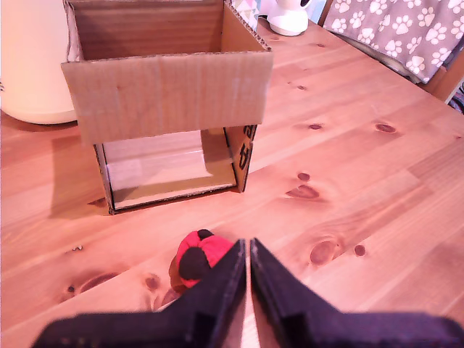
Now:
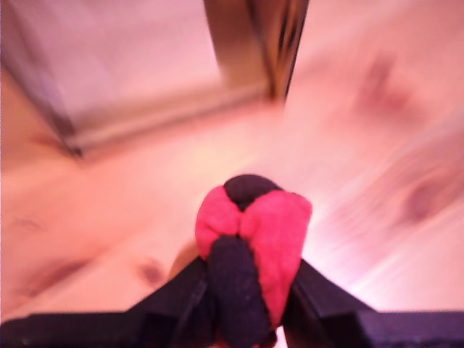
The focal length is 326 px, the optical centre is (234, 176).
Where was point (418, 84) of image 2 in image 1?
[324, 188]
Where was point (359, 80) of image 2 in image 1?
[289, 183]
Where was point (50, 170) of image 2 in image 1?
[97, 221]
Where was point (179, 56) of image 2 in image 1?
[183, 162]
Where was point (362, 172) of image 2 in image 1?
[286, 234]
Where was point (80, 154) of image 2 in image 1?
[119, 213]
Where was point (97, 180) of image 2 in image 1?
[125, 228]
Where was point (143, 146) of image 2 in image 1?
[155, 210]
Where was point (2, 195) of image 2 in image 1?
[66, 233]
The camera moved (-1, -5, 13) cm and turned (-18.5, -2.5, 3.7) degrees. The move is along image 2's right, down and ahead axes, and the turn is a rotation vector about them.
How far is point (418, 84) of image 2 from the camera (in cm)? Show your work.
Same point in image 1: (324, 188)
Lens distortion: small
With the camera's turn undone = (324, 188) rotated by (18.5, 2.5, -3.7) degrees = (341, 73)
Shift in x = 341 - 418 = -77 px
Pixels from centre = 341 - 234 = 107 px
Depth = (focal length * move right - pixels from centre * move ahead) / shift = (326 * (-1) - 107 * 13) / (-77) = (-326 - 1391) / (-77) = -1717 / (-77) = 22.3 cm
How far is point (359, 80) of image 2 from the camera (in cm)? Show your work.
Same point in image 1: (289, 183)
Lens distortion: small
With the camera's turn undone = (289, 183) rotated by (18.5, 2.5, -3.7) degrees = (304, 70)
Shift in x = 304 - 359 = -55 px
Pixels from centre = 304 - 234 = 70 px
Depth = (focal length * move right - pixels from centre * move ahead) / shift = (326 * (-1) - 70 * 13) / (-55) = (-326 - 910) / (-55) = -1236 / (-55) = 22.5 cm
